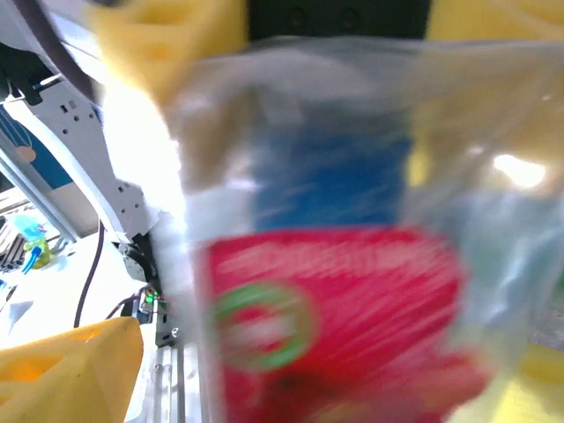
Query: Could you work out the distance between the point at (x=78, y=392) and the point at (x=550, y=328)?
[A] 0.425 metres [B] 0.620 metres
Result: [A]
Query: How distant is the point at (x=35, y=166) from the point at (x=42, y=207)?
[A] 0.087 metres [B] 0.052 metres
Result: [A]
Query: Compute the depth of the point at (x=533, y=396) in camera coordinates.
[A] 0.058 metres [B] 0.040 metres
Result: [A]
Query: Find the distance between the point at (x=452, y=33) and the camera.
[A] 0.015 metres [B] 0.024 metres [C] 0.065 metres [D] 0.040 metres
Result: [C]
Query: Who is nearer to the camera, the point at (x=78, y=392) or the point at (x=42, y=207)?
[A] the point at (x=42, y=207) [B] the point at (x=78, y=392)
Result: [B]
